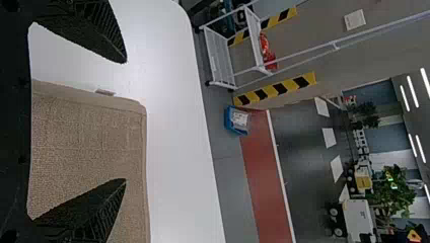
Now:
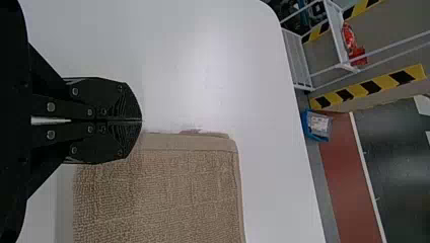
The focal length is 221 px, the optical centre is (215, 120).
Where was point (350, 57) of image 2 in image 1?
[264, 61]
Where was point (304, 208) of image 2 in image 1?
[204, 170]
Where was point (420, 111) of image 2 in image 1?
[319, 112]
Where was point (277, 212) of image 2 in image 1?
[180, 171]
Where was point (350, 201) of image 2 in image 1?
[264, 186]
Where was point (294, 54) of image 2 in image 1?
[220, 54]
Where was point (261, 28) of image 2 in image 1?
[174, 23]
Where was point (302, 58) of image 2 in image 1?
[227, 59]
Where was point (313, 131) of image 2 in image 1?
[235, 125]
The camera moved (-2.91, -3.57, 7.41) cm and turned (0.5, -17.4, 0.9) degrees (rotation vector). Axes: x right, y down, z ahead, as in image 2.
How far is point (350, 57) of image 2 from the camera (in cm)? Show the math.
Same point in image 1: (264, 61)
Lens distortion: small
With the camera's turn undone = (264, 61) rotated by (-0.5, 17.4, -0.9) degrees = (341, 54)
Shift in x = 341 - 350 = -9 px, too small to triangulate
Depth by eye ≈ 154.6 cm
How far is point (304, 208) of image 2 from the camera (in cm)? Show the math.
Same point in image 1: (204, 170)
Lens distortion: small
With the camera's turn undone = (204, 170) rotated by (-0.5, 17.4, -0.9) degrees = (273, 173)
Shift in y = 173 - 208 = -35 px
Pixels from centre = 173 - 120 = 53 px
Depth = (focal length · move down - pixels from centre · move ahead) / shift = (221 · (-3.57) - 53 · 7.41) / (-35) = (-788.97 - 392.73) / (-35) = -1181.7 / (-35) = 33.8 cm
